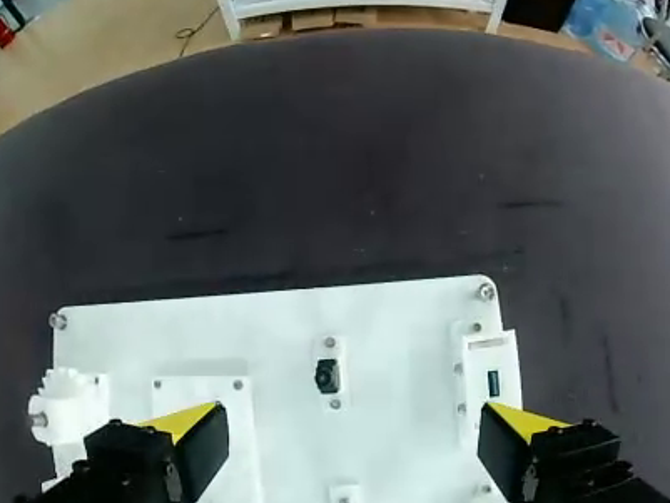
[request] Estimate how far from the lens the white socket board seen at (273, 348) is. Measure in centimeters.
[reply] 18.0 cm from the camera.
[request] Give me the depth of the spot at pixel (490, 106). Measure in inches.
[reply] Looks like 9.1 in.
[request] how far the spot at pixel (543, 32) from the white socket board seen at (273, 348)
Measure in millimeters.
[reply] Best guess: 1654 mm.
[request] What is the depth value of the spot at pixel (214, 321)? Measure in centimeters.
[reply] Roughly 18.6 cm from the viewpoint.
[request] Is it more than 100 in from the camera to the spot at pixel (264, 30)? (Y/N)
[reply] N
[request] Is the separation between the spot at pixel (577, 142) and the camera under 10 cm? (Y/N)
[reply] N
